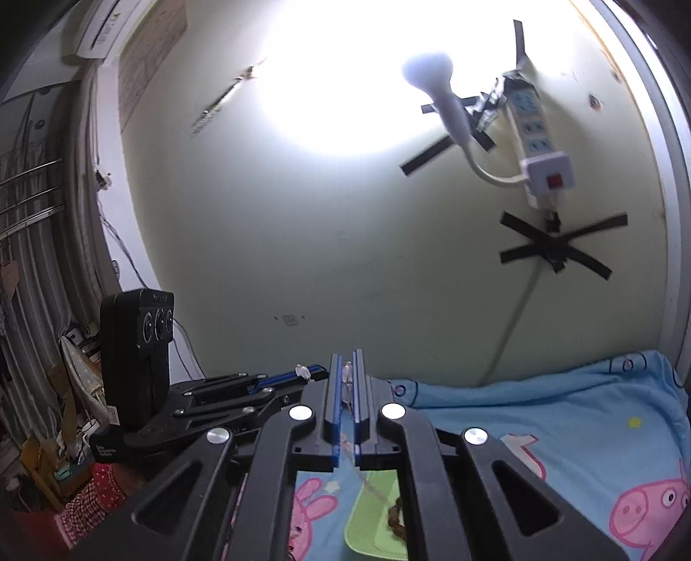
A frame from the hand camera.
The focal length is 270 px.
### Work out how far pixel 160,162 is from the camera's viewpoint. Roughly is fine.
Maybe 55 centimeters.

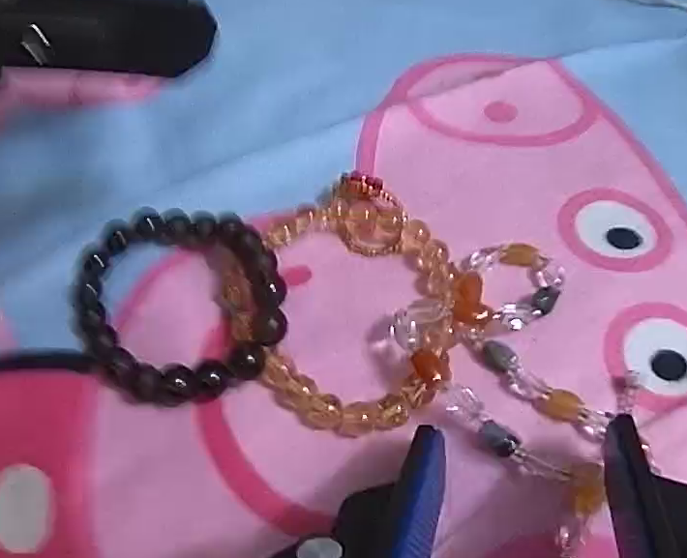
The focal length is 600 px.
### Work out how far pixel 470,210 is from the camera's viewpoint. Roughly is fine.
Maybe 17 centimeters.

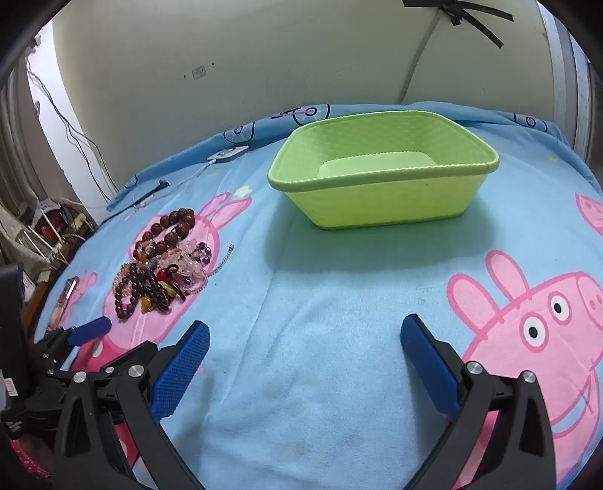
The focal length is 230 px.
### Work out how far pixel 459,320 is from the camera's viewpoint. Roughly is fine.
Maybe 10 centimeters.

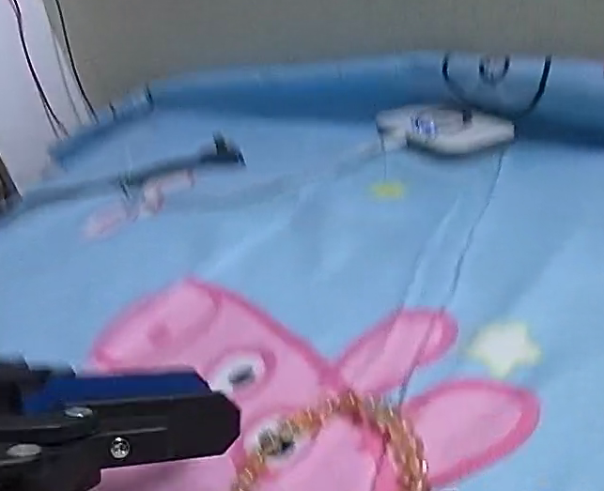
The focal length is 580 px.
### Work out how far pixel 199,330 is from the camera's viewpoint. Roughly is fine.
Maybe 27 centimeters.

